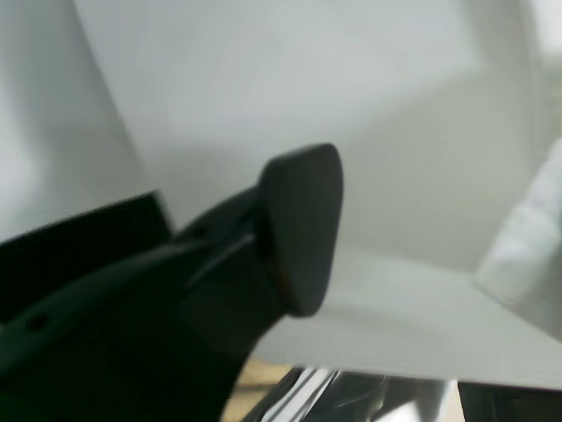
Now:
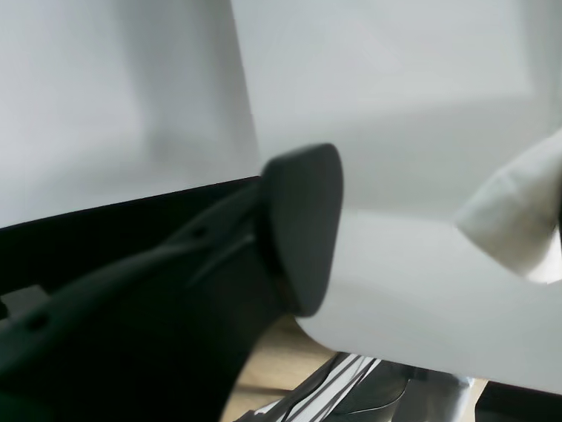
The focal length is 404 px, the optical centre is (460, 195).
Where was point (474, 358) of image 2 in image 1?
[419, 356]
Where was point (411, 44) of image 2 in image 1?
[286, 10]
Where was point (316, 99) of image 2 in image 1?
[198, 89]
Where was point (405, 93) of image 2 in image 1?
[291, 71]
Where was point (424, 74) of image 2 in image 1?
[307, 45]
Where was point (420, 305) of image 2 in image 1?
[354, 306]
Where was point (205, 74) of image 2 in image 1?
[78, 76]
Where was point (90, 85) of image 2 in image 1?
out of view
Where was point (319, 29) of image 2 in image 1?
[182, 5]
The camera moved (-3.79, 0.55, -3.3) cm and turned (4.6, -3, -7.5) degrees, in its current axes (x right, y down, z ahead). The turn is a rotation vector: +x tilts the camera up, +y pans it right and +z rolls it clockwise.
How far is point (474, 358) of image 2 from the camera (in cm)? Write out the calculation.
In image 1: (419, 356)
Lens distortion: small
Without the rotation = (419, 356) rotated by (-4.6, 3, 7.5) degrees = (416, 388)
Shift in x = 416 − 474 = -58 px
Pixels from centre = 416 − 460 = -44 px
Depth = (focal length × move right − pixels from centre × move ahead) / shift = (404 × (-3.79) − (-44) × (-3.3)) / (-58) = (-1531.16 − 145.2) / (-58) = -1676.36 / (-58) = 28.9 cm
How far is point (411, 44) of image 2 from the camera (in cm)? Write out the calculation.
In image 1: (286, 10)
Lens distortion: small
Without the rotation = (286, 10) rotated by (-4.6, 3, 7.5) degrees = (338, 33)
Shift in x = 338 − 411 = -73 px
Pixels from centre = 338 − 460 = -122 px
Depth = (focal length × move right − pixels from centre × move ahead) / shift = (404 × (-3.79) − (-122) × (-3.3)) / (-73) = (-1531.16 − 402.6) / (-73) = -1933.76 / (-73) = 26.5 cm
